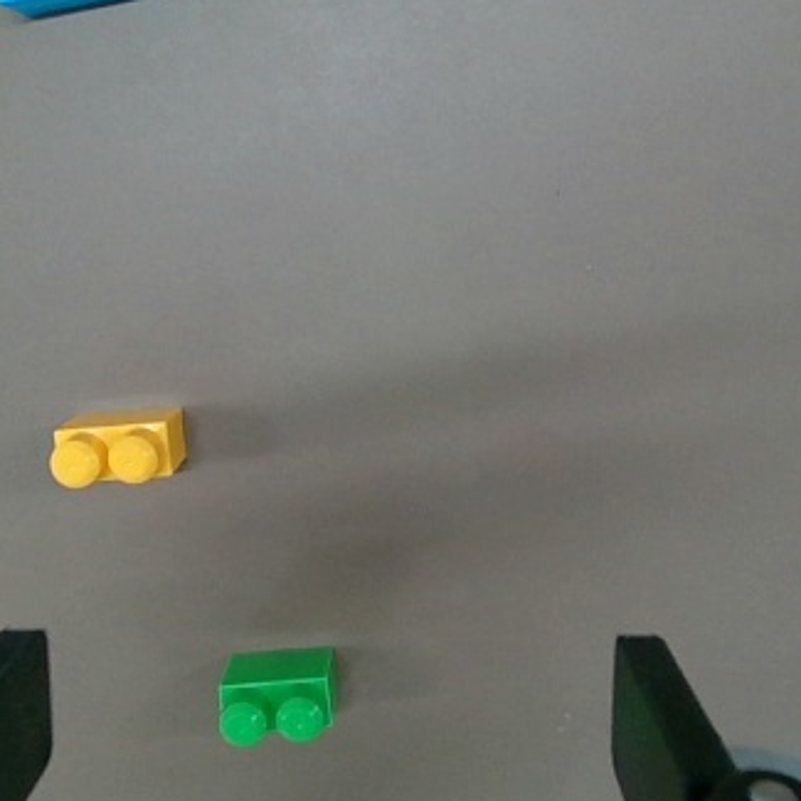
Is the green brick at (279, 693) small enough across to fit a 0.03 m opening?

no

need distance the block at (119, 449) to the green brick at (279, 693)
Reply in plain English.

approx 0.164 m

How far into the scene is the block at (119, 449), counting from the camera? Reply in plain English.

Maybe 0.505 m.

